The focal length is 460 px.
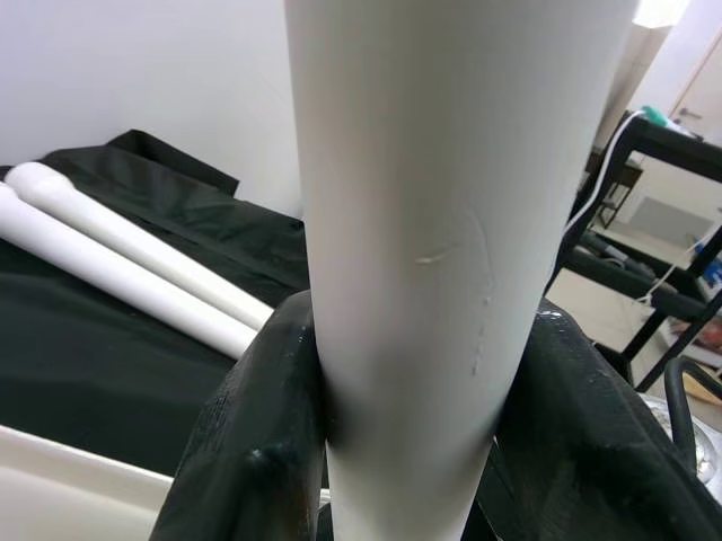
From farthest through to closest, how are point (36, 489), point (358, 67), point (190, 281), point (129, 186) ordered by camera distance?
point (129, 186)
point (190, 281)
point (36, 489)
point (358, 67)

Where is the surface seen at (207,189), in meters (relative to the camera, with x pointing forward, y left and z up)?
(0.513, 0.172, 0.089)

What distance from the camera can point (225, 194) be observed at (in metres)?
0.52

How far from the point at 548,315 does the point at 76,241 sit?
361 mm

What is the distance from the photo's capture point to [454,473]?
7.4 cm

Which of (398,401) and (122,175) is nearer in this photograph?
(398,401)

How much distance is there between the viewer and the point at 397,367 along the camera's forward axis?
0.06 m

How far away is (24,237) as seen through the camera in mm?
337

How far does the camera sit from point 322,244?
0.06 metres

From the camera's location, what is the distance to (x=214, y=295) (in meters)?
0.35

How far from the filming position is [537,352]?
6.7 cm

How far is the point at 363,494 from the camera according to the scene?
80 mm

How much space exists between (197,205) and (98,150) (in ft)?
0.40

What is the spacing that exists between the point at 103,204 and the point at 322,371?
439mm

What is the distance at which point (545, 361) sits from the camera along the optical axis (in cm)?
6.5

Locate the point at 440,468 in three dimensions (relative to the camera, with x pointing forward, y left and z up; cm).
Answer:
(7.2, -1.3, -3.1)

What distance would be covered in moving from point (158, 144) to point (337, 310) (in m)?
0.54

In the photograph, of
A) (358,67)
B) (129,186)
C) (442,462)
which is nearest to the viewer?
(358,67)

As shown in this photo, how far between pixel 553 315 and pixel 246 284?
36.0cm

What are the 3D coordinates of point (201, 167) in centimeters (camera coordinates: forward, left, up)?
(51.9, 18.0, 11.6)

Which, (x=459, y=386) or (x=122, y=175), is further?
(x=122, y=175)

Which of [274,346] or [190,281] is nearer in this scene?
[274,346]
